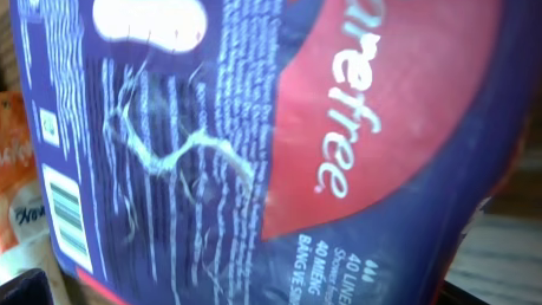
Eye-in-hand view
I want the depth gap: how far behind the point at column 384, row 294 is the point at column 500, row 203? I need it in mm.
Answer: 40 mm
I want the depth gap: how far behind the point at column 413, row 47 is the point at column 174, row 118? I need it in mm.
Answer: 20 mm
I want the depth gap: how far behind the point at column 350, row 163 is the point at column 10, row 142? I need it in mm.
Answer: 106 mm
